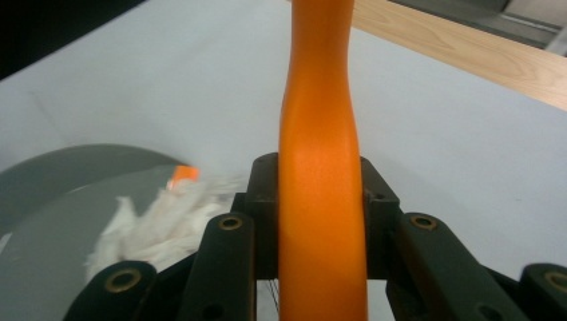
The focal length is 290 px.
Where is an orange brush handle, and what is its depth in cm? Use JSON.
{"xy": [321, 272], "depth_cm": 7.2}
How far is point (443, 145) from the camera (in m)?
0.229
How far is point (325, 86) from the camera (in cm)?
8.7
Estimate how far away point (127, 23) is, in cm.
37.4
